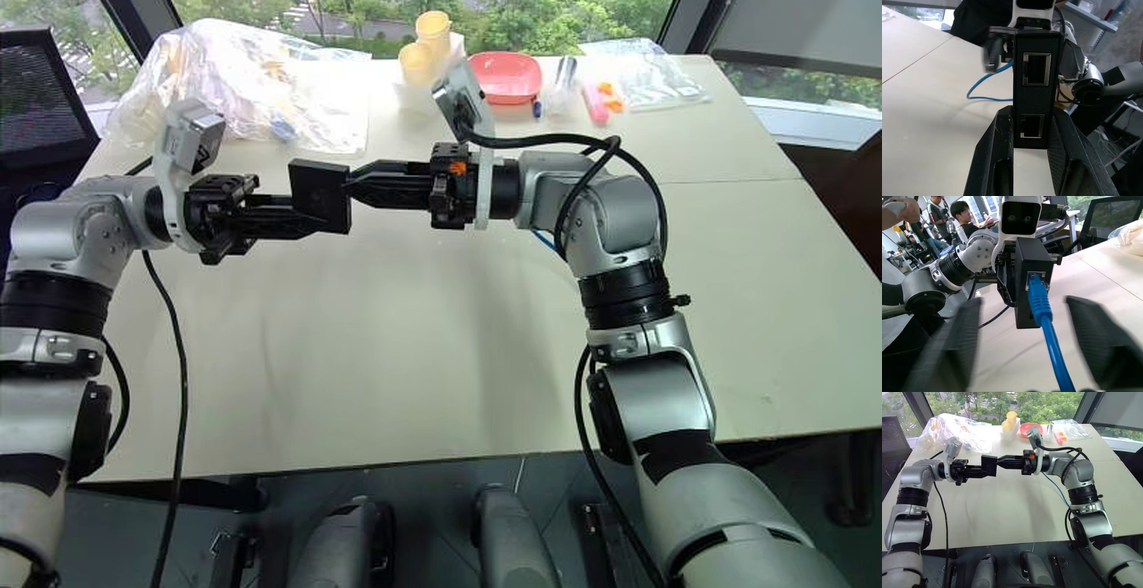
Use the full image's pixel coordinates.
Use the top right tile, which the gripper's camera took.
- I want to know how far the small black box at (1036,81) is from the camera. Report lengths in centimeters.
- about 7.8 centimeters
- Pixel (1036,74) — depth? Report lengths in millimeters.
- about 77 millimeters
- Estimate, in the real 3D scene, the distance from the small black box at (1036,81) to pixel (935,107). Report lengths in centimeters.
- about 27.5 centimeters
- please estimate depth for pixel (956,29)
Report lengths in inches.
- about 29.1 inches
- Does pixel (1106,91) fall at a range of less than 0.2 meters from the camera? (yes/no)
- no
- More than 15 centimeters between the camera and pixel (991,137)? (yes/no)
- no
